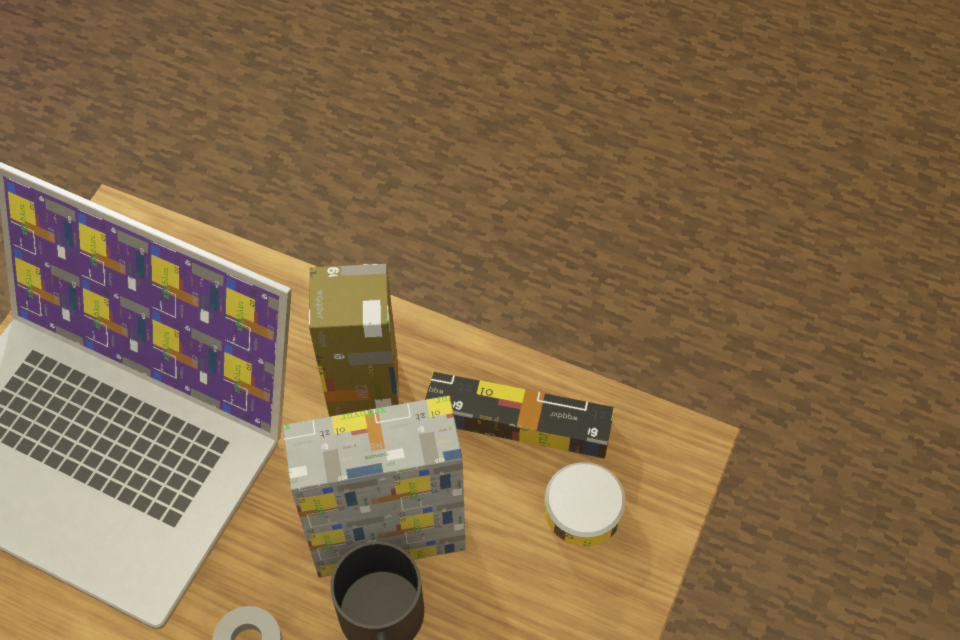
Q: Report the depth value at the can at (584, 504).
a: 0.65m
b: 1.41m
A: b: 1.41m
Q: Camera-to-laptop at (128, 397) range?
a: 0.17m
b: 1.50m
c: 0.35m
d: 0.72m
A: b: 1.50m
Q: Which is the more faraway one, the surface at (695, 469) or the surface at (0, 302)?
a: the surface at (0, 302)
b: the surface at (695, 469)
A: a: the surface at (0, 302)
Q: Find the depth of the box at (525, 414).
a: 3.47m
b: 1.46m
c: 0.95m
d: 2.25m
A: b: 1.46m
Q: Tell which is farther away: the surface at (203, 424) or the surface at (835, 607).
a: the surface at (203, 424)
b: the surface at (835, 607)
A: b: the surface at (835, 607)
